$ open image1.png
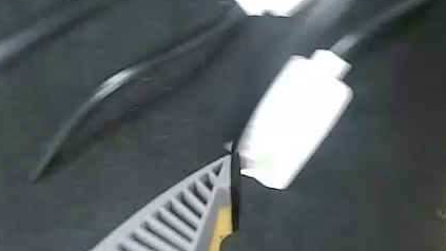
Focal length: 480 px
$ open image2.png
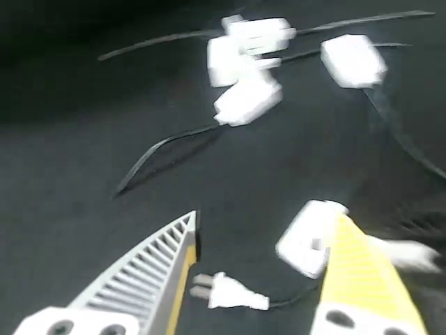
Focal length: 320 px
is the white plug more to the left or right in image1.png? Right.
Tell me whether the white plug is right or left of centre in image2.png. Right.
